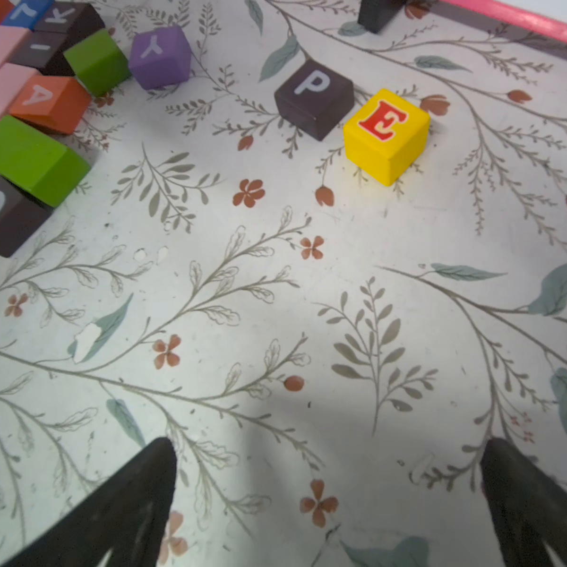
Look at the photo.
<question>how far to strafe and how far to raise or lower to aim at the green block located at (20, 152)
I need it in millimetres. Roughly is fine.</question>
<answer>170 millimeters left and 68 millimeters up.</answer>
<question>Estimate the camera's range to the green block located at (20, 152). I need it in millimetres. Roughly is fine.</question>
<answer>About 173 millimeters.</answer>
